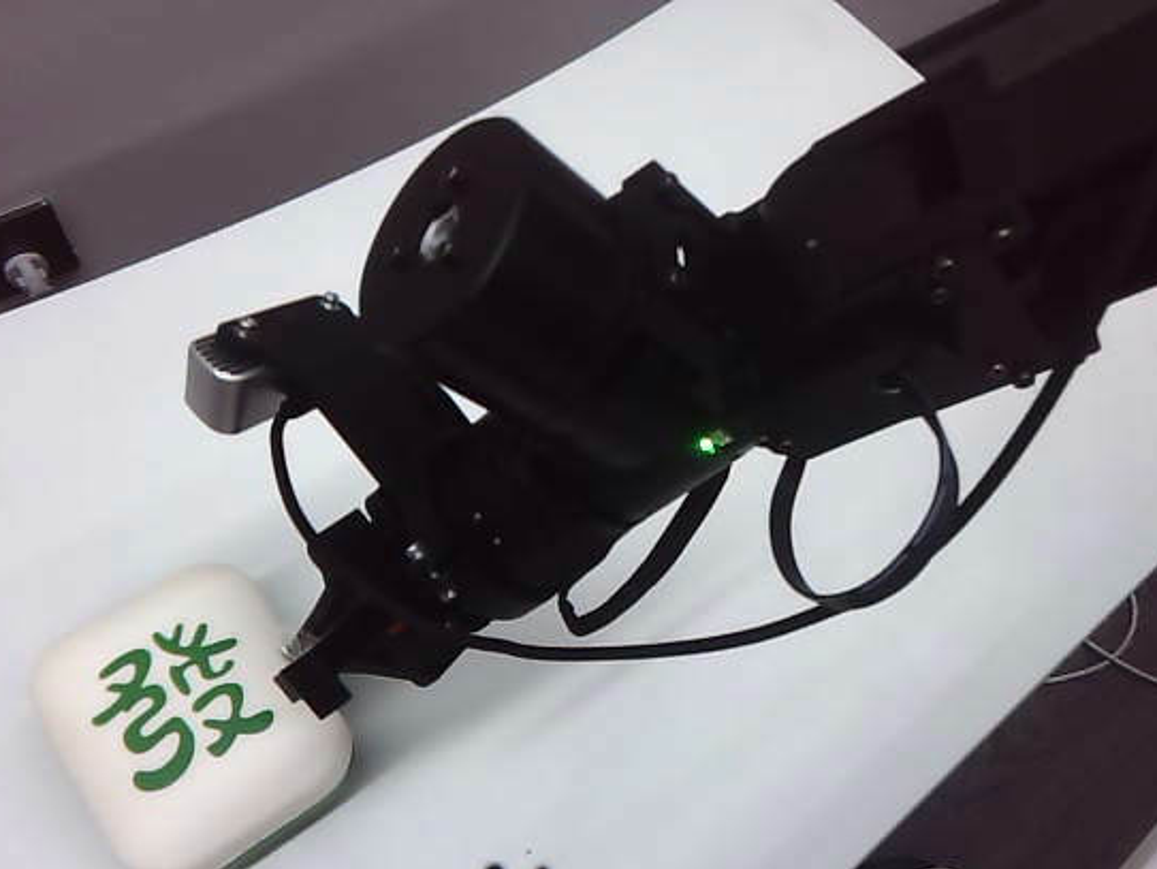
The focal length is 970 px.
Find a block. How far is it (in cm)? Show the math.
Pixel: (197, 718)
Endpoints: (114, 610), (268, 841)
Span in the image = √((268 − 114)² + (841 − 610)²) = 278 px
Physical span ≈ 10.2 cm
Depth = focal length × physical span ÷ span in the image = 970 × 10.2 ÷ 278 = 35.6 cm
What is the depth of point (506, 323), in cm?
21.0
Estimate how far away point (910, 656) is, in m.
0.461
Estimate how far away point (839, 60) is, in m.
0.645
